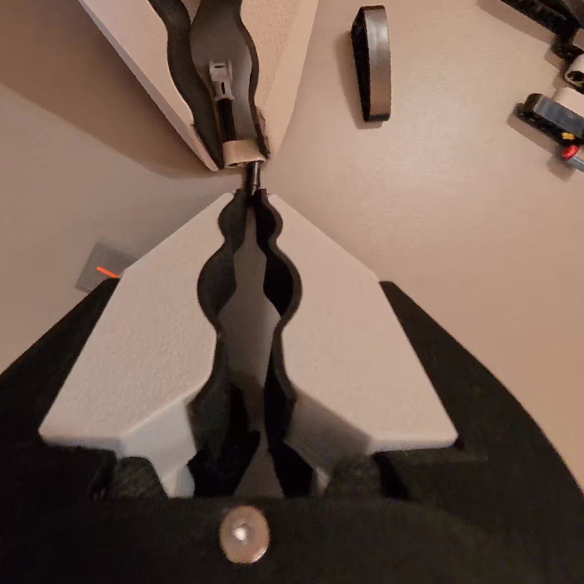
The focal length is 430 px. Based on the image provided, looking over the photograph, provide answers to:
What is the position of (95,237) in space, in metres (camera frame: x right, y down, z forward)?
(-0.069, -0.020, 0.143)

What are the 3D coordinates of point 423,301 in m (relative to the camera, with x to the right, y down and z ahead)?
(0.047, 0.002, 0.163)

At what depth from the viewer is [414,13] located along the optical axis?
0.531 ft

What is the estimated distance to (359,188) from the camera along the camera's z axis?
0.16m

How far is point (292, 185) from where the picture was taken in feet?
0.51

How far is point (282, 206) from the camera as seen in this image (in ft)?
0.40

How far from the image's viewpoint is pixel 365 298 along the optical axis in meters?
0.09

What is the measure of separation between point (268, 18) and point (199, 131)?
3.9cm

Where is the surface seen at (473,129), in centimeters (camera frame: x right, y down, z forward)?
(6.9, -6.4, 16.6)

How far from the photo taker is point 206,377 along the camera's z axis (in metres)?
0.07

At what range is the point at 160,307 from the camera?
0.09 m

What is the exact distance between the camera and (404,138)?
0.16 m

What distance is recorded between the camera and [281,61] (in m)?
0.12
